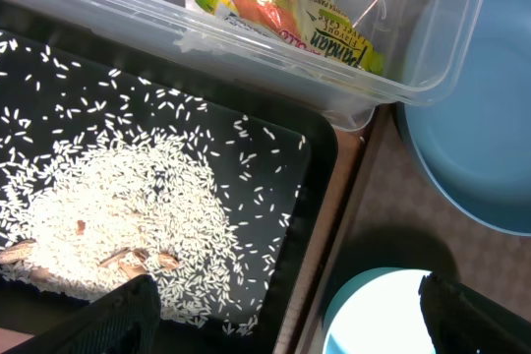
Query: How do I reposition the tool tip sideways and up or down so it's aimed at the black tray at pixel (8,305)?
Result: 19.1cm left, then 10.2cm down
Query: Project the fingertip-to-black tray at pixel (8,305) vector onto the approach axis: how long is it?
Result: 8.5cm
